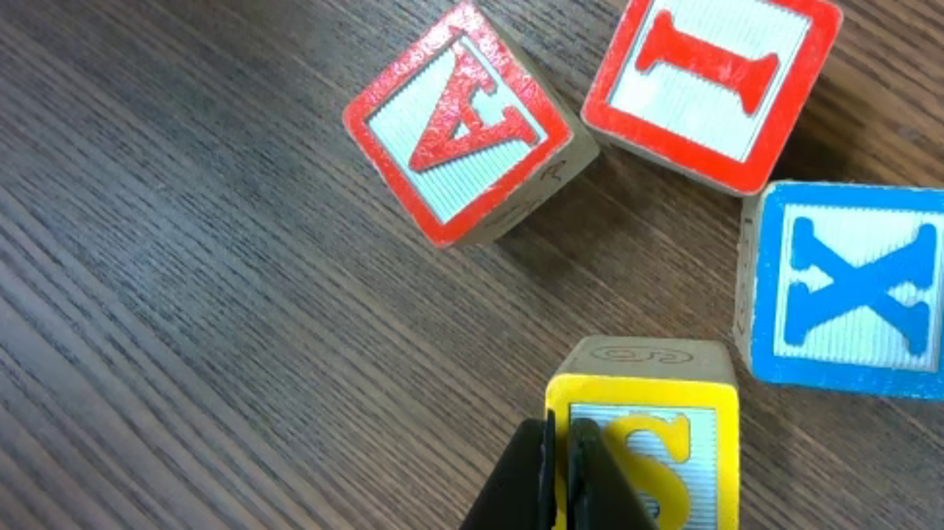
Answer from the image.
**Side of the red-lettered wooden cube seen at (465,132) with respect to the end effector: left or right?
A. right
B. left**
B.

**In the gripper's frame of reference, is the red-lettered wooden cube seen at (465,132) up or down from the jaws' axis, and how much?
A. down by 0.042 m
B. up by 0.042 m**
B.

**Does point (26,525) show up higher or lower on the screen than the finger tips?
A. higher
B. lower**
B.

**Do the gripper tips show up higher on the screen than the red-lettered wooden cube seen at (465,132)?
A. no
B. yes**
A.

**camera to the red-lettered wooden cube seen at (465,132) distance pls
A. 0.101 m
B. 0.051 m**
A.

